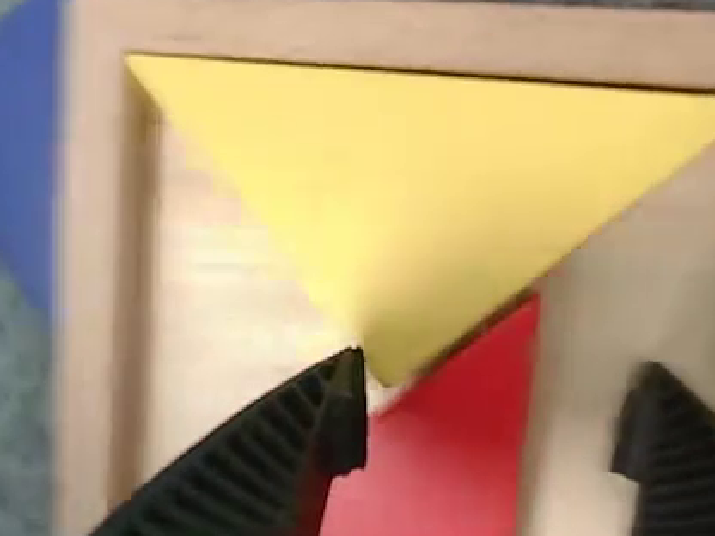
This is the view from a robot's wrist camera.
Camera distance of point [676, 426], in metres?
about 0.100 metres

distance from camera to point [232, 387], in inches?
about 5.4 inches

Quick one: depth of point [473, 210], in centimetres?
about 11.5 centimetres

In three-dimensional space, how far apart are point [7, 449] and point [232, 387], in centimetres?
about 4.8 centimetres

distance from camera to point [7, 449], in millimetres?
about 152 millimetres

